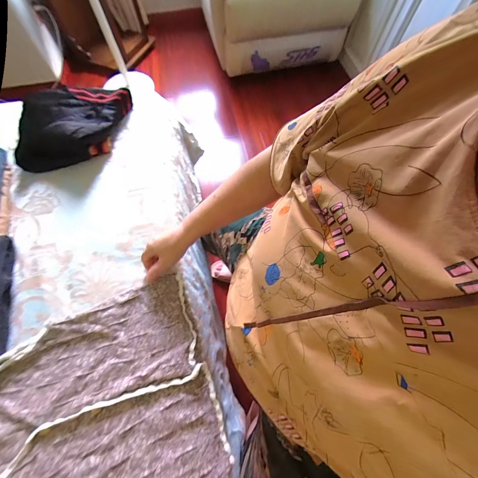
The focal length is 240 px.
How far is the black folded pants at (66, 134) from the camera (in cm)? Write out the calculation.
Edges: (22, 109), (132, 109)
Actual span ~ 30.1 cm
Span in pixels = 132 - 22 = 110 px
Depth = focal length * actual span / span in pixels = 240 * 30.1 / 110 = 65.7 cm
